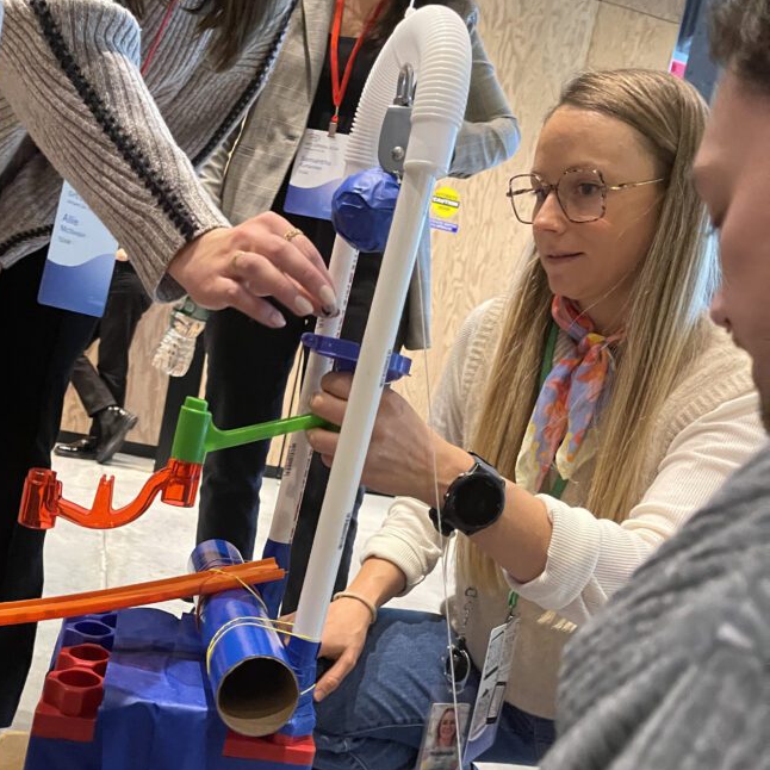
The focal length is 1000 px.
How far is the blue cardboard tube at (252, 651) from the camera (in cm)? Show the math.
Edges: (225, 542), (262, 737)
True size ≈ 15.1 cm
Size in the image = sqrt((262 - 225)^2 + (737 - 542)^2) = 198 px
Distance from the camera = focal length * true size / size in the image = 1000 * 15.1 / 198 = 76.3 cm
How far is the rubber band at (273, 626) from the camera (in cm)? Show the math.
Edges: (221, 625), (320, 648)
True size ≈ 7.8 cm
Size in the image = sqrt((320 - 221)^2 + (648 - 625)^2) = 102 px
Distance from the camera = focal length * true size / size in the image = 1000 * 7.8 / 102 = 76.5 cm
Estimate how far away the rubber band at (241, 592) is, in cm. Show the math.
Edges: (194, 608), (264, 608)
True size ≈ 6.0 cm
Size in the image = 264 - 194 = 70 px
Distance from the camera = focal length * true size / size in the image = 1000 * 6.0 / 70 = 85.7 cm
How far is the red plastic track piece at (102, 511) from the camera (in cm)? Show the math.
Edges: (20, 503), (197, 490)
True size ≈ 14.5 cm
Size in the image = sqrt((197 - 20)^2 + (503 - 490)^2) = 177 px
Distance from the camera = focal length * true size / size in the image = 1000 * 14.5 / 177 = 81.9 cm
